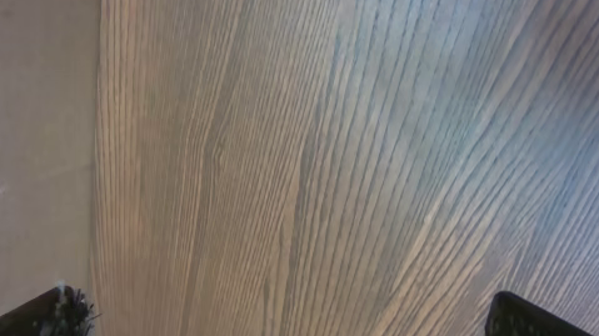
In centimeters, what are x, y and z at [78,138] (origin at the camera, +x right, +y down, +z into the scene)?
(-25.1, -3.4, 45.2)

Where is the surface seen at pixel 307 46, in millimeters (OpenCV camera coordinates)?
(6, -101, 336)

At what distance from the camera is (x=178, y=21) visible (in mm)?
378

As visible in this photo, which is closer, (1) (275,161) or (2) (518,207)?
(2) (518,207)

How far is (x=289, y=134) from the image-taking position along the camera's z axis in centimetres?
36.7

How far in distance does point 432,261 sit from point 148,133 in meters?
0.312

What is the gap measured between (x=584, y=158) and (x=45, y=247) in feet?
1.792

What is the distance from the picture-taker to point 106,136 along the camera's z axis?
46.0cm

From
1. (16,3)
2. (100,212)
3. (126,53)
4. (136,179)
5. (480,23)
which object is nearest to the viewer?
(480,23)

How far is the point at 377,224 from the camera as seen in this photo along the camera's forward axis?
361 millimetres

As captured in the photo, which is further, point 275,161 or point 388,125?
point 275,161

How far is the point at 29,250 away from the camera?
18.00 inches

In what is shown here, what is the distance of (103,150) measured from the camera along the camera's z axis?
470mm

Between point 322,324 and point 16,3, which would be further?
point 322,324

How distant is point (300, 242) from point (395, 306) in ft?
0.347

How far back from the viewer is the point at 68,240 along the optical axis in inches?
19.73

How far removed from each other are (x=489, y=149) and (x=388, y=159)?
7.7 centimetres

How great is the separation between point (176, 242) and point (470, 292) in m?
0.311

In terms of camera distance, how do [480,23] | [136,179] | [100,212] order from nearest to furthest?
[480,23] < [136,179] < [100,212]

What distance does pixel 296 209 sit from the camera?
1.276ft

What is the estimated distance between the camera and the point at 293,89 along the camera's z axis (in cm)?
35.2

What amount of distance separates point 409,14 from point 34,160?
1.290ft

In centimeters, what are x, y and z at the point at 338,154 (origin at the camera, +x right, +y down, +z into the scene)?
(3.3, -1.2, 35.4)
